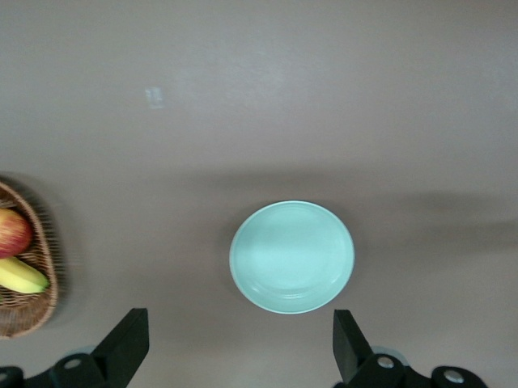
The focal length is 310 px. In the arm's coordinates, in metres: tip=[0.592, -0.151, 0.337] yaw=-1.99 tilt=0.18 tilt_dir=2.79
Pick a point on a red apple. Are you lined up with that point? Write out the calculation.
Red apple: at (12, 232)
Going straight down, the gripper lands at: (251, 178)
Error right in the image ≈ -0.345 m
Error up in the image ≈ -0.059 m
Image right, in the arm's axes = (cos(yaw), sin(yaw)) = (cos(-1.99), sin(-1.99)) = (-0.407, -0.913)
Image up, in the arm's axes = (-sin(yaw), cos(yaw)) = (0.913, -0.407)
Move = error right * image right + error up * image up = -0.345 * (-0.407, -0.913) + (-0.059) * (0.913, -0.407) = (0.087, 0.339) m
New position = tip + move = (0.592, -0.151) + (0.087, 0.339) = (0.679, 0.188) m
Length of the move = sqrt(0.087^2 + 0.339^2) = 0.350 m
Lined up (within 0.02 m)? 0.350 >= 0.02, so no
